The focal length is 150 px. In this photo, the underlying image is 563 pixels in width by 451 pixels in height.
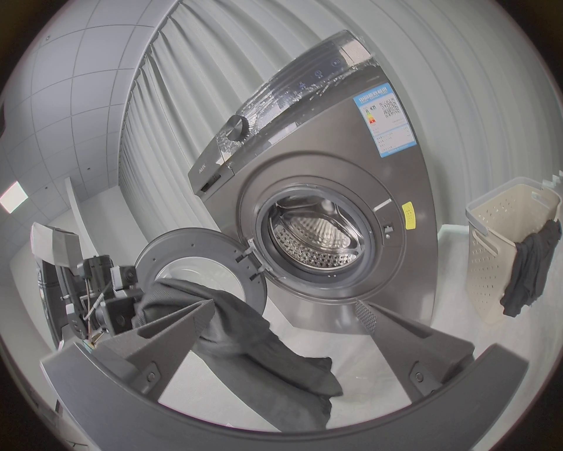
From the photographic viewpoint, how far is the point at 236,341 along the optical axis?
109mm

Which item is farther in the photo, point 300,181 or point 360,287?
point 360,287

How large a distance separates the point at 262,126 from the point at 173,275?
467 millimetres

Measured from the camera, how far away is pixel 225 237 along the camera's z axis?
0.454 m

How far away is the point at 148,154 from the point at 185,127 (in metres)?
0.967

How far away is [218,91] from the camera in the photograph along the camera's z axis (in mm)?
754

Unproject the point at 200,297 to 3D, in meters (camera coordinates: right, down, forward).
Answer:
(-0.075, 0.066, 0.122)

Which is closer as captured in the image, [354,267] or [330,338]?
[354,267]

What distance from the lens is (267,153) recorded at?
30.6 centimetres

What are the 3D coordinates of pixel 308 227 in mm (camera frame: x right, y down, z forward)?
(128, 10, 722)

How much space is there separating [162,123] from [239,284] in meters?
1.702

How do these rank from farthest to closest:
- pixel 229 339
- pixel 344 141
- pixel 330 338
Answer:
pixel 330 338, pixel 344 141, pixel 229 339

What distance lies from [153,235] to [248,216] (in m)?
3.358

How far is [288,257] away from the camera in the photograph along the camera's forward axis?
53.8 centimetres

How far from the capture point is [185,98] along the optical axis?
86.7 centimetres

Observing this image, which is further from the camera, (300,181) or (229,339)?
(300,181)

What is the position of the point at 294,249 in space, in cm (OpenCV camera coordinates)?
(4.9, 9.5, 59.2)

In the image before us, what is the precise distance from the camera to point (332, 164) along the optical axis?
27.0 cm

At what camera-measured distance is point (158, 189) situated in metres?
1.630

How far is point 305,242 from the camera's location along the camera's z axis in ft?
2.331

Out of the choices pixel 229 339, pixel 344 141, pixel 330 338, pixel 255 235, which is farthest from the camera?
pixel 330 338

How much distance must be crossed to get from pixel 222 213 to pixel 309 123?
1.195 feet

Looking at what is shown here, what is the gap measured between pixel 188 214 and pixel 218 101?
1.163 m
